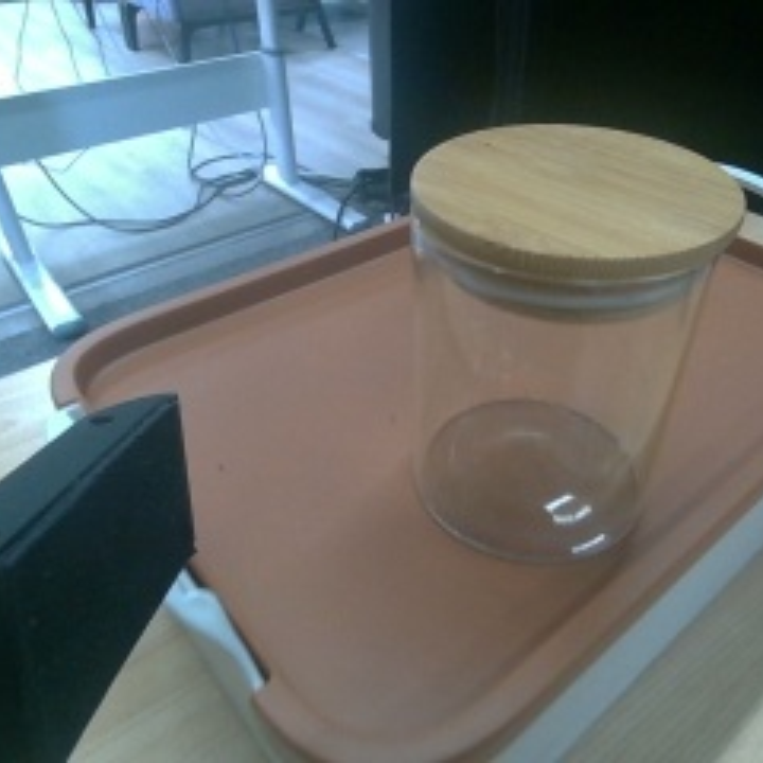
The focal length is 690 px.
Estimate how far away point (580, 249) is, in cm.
11.9
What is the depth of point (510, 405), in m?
0.143
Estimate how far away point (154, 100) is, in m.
1.686
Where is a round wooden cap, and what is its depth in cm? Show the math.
Position in the image: (564, 201)
Edge pixels: (414, 201), (742, 201)
Size in pixels = 742 − 414 = 328 px
Actual size ≈ 6.4 cm
Distance = focal length × actual size ÷ size in pixels = 690 × 6.4 ÷ 328 = 13.5 cm
